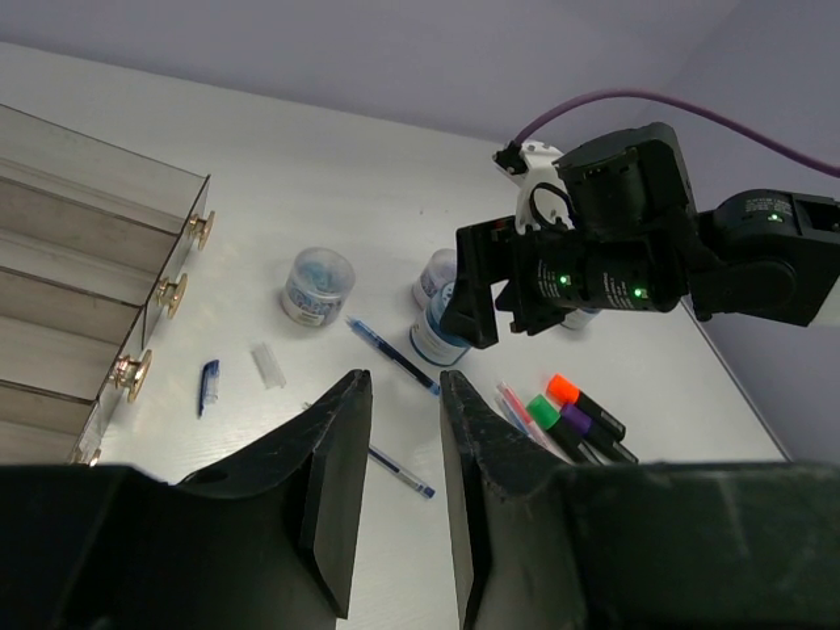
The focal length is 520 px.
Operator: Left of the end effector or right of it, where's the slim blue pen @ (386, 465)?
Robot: left
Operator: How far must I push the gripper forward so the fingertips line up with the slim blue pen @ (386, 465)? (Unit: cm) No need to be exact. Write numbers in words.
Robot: ten centimetres
